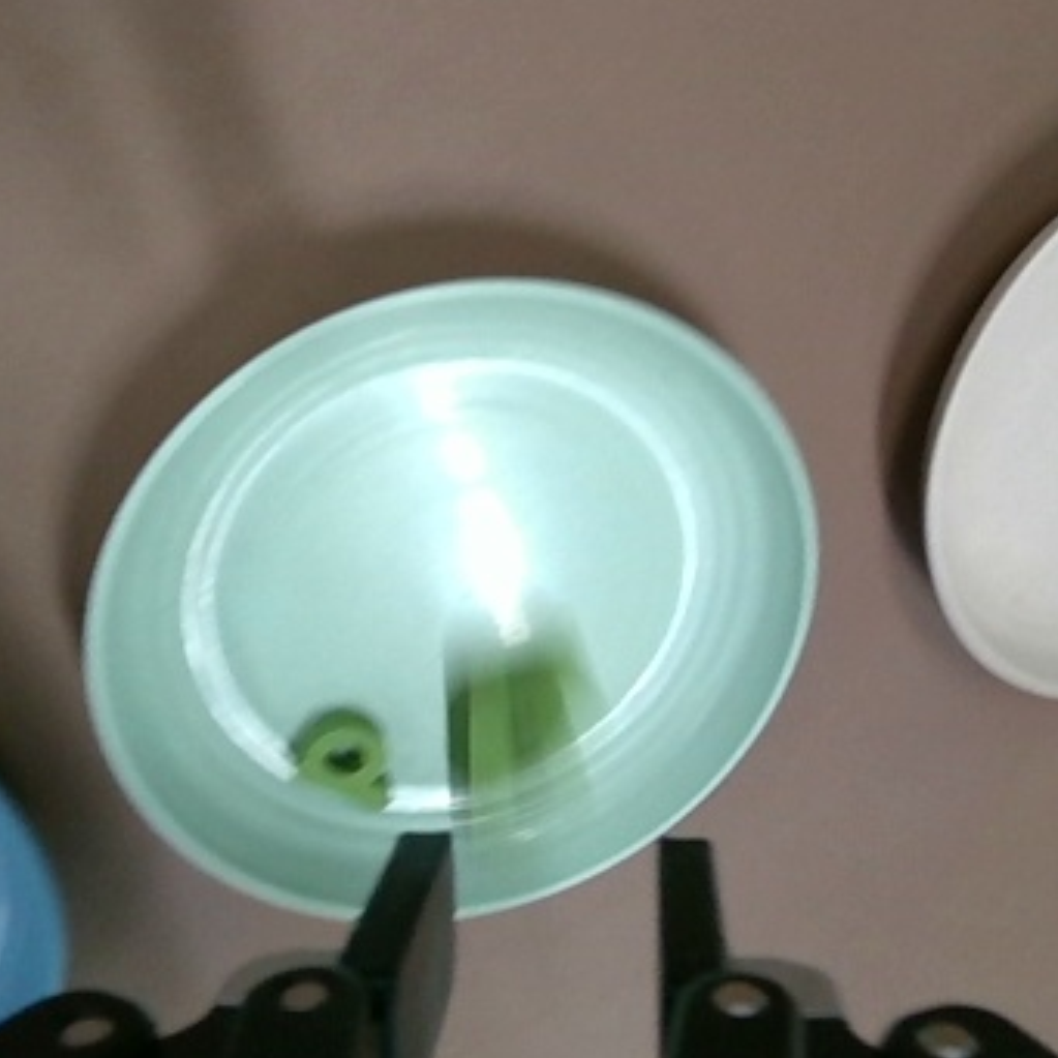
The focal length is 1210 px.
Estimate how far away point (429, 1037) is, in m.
0.148
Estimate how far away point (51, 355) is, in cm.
28.5
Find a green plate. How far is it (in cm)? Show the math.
Pixel: (466, 566)
Edges: (116, 768), (785, 433)
Span in the image = √((785 − 116)² + (768 − 433)²) = 748 px
Physical span ≈ 19.5 cm
Distance = focal length × physical span ÷ span in the image = 1210 × 19.5 ÷ 748 = 31.5 cm
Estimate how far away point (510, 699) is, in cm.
36.3
